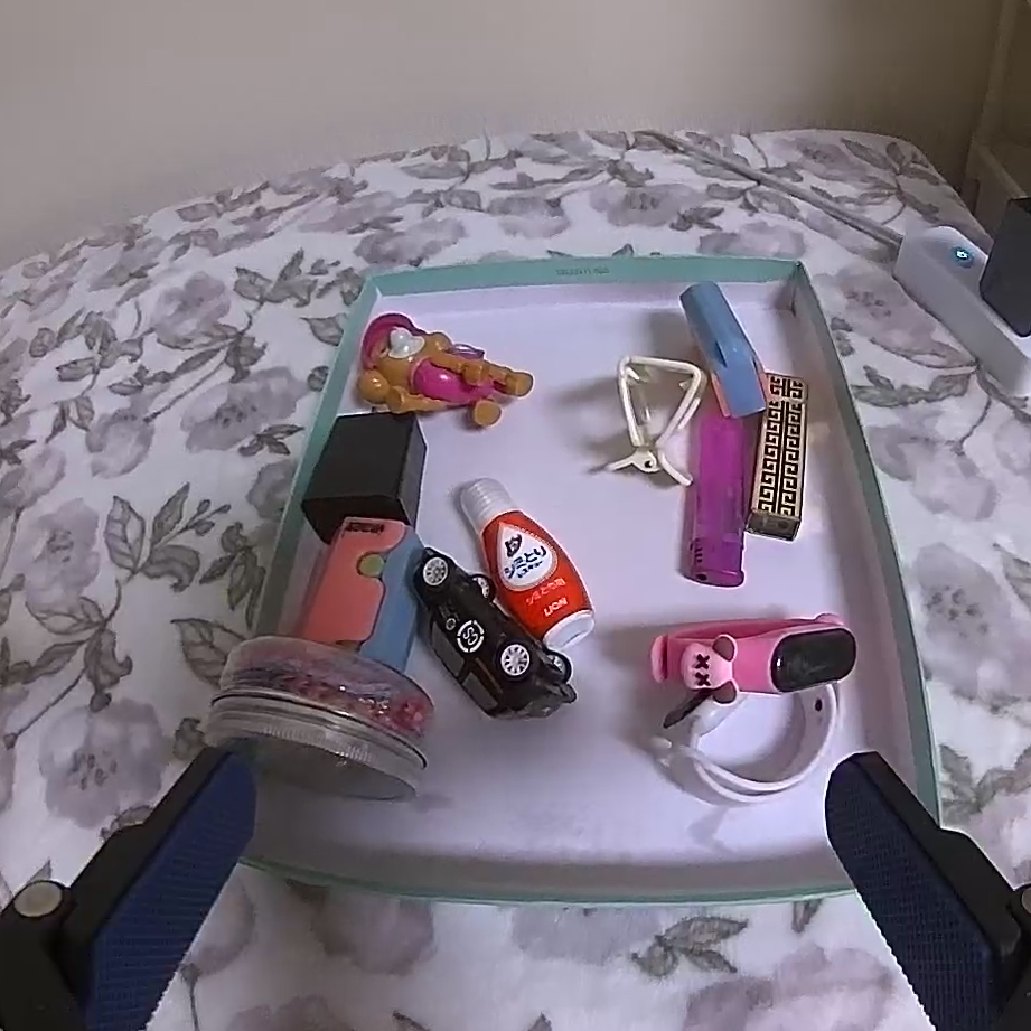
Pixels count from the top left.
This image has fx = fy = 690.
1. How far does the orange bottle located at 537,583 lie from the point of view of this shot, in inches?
The orange bottle located at 537,583 sits about 9in away.
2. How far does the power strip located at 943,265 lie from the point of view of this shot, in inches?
The power strip located at 943,265 sits about 12in away.
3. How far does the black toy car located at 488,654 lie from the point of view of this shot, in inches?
The black toy car located at 488,654 sits about 9in away.
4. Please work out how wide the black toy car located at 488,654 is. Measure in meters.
My estimate is 0.03m.
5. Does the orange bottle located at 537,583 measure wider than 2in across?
No
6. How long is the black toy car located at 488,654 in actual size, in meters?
Maybe 0.07m.
